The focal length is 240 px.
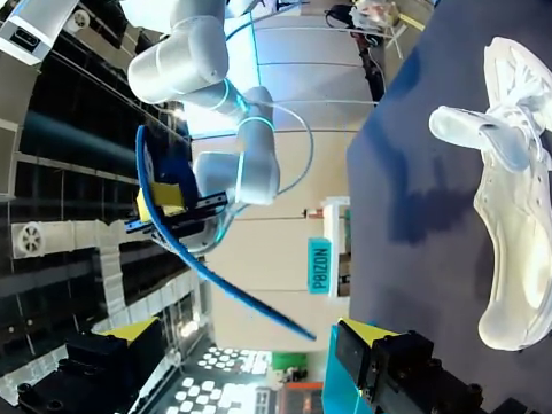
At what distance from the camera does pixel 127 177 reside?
4.867 m

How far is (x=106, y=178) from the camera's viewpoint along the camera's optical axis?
13.934 ft

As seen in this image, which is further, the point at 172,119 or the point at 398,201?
the point at 172,119

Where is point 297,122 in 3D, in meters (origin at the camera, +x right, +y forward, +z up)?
(0.215, 2.182, 0.798)

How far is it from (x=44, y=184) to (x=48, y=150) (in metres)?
0.617

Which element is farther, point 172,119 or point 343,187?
point 172,119

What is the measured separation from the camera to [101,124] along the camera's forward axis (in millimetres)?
3909

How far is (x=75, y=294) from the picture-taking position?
3.231m

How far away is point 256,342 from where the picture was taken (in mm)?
2477

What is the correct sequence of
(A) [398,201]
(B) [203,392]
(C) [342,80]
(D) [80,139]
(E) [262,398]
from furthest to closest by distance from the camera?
(B) [203,392], (D) [80,139], (E) [262,398], (C) [342,80], (A) [398,201]

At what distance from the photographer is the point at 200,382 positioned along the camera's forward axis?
5163mm

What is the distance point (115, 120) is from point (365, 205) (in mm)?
5505

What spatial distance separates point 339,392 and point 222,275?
6.424ft

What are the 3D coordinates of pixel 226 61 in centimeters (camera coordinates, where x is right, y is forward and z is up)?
(-8.3, 38.6, 27.3)

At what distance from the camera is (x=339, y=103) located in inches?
85.33

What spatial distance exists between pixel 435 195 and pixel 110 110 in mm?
5802

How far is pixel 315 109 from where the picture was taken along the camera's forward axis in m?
2.179
